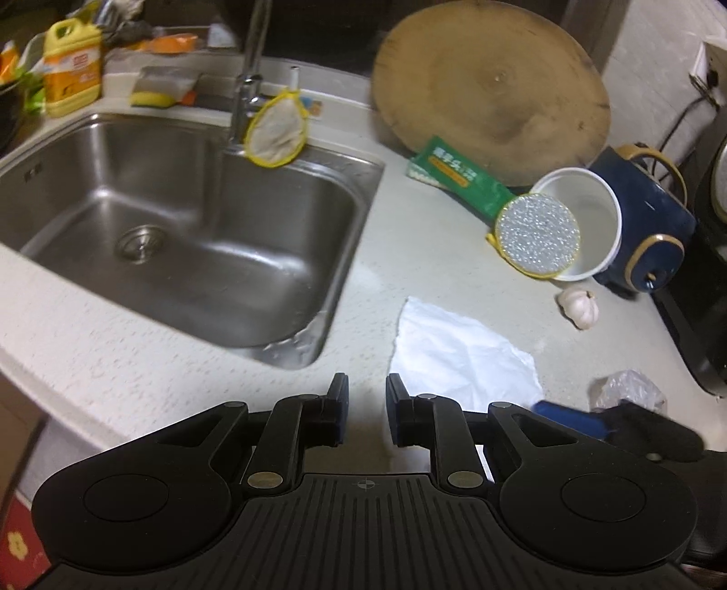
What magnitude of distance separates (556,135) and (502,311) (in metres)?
0.342

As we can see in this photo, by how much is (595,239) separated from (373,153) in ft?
1.181

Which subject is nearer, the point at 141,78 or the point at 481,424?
the point at 481,424

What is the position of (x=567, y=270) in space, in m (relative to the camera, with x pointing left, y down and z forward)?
(-0.254, -0.035, 0.370)

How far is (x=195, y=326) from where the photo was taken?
46.7cm

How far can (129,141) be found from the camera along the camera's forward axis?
501 mm

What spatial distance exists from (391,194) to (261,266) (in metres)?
0.259

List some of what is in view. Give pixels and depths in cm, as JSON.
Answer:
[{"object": "green packet", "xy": [459, 175], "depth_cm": 44.7}, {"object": "steel sink", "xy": [182, 218], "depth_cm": 57.3}, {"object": "round wooden board", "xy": [493, 82], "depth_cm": 42.3}, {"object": "pale counter", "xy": [136, 354], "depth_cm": 18.8}, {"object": "garlic bulb", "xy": [578, 307], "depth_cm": 32.6}, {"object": "white tub", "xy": [586, 227], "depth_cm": 35.5}]

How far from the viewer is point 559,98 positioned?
1.331ft

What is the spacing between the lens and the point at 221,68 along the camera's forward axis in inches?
19.68

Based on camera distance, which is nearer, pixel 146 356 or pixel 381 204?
pixel 146 356

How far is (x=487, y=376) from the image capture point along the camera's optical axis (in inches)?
10.13

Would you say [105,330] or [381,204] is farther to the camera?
[381,204]

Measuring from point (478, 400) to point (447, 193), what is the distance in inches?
13.34

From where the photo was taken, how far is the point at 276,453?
69 millimetres

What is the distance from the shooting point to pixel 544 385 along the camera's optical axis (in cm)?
26.6

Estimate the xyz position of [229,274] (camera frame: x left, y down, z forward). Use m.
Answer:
(0.227, -0.040, 0.536)

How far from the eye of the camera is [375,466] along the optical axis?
0.186 meters
